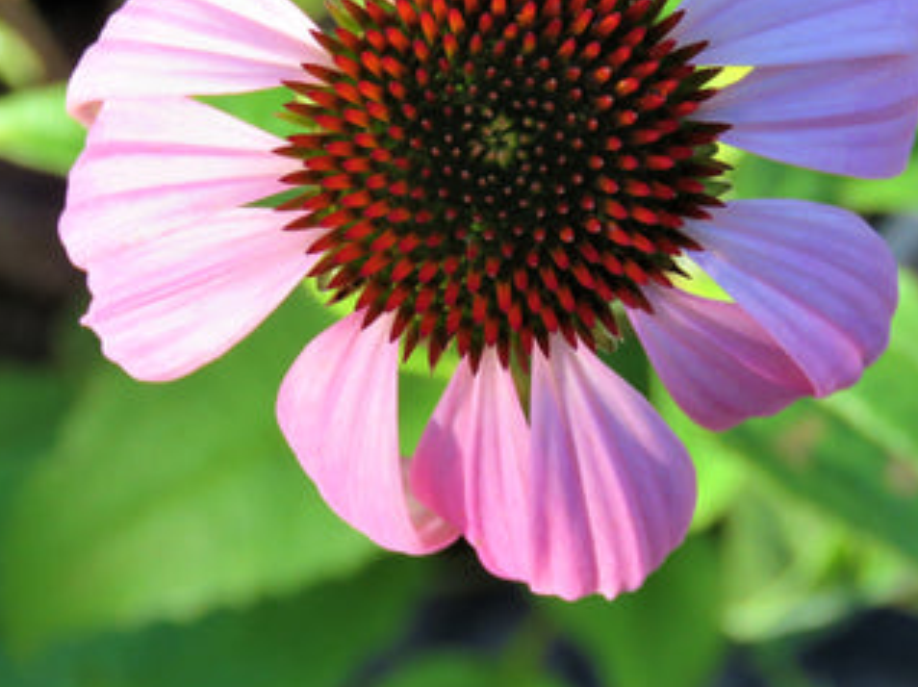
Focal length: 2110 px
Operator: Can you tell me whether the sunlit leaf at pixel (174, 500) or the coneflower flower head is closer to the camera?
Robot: the coneflower flower head
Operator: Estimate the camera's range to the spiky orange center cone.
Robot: approximately 15.6 cm
